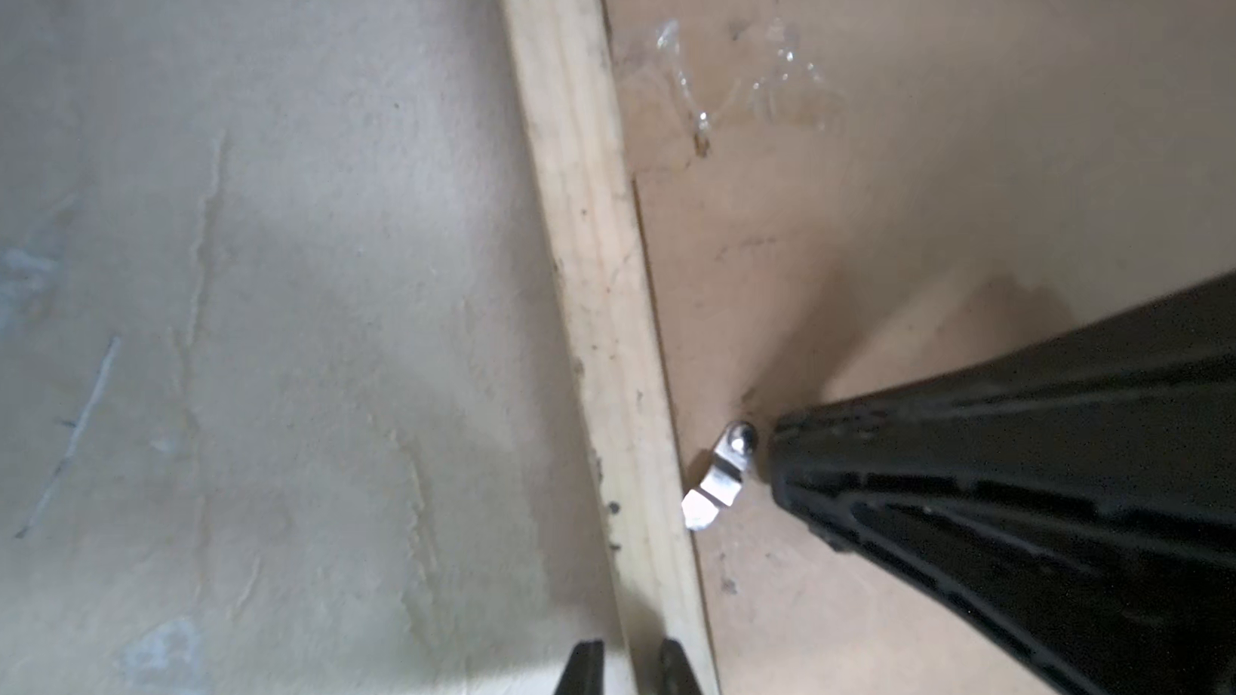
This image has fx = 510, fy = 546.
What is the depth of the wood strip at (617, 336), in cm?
8.7
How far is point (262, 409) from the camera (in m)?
0.090
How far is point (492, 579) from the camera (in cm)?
10.1
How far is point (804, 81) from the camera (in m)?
0.094
